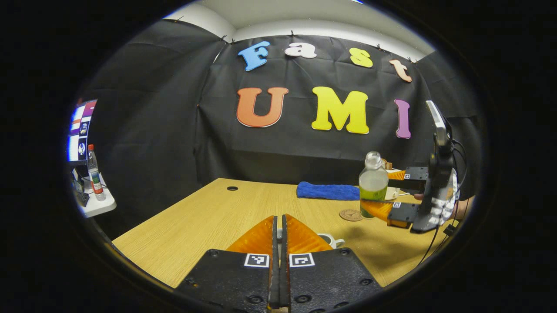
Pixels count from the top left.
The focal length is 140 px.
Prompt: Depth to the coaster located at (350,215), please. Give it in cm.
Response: 39 centimetres

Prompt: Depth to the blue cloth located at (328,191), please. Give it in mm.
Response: 589 millimetres

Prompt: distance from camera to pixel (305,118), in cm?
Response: 71 centimetres

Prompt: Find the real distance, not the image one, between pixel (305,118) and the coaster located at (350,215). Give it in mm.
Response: 579 millimetres

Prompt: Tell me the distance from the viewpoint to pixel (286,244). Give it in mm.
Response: 86 millimetres

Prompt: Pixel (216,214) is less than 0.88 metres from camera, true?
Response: Yes

